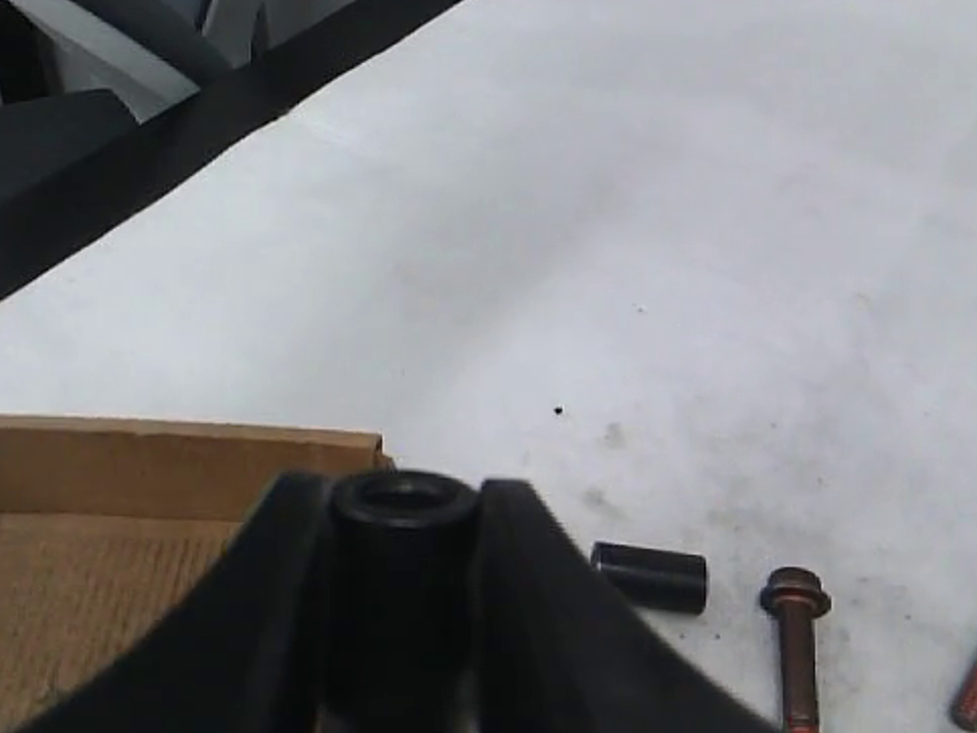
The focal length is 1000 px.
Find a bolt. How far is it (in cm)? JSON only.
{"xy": [793, 642], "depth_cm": 28.6}
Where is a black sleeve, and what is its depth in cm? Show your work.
Pixel: (399, 655)
Edges: (327, 635), (473, 642)
Size in the image = √((473 - 327)² + (642 - 635)²) = 146 px
True size ≈ 1.6 cm
Depth = focal length · true size / size in the image = 1000 · 1.6 / 146 = 11.0 cm
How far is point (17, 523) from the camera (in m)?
0.328
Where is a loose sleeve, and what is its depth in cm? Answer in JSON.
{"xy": [650, 574], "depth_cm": 30.1}
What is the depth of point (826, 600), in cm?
29.6
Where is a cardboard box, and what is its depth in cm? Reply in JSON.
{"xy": [47, 472], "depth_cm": 31.7}
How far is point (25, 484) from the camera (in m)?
0.322
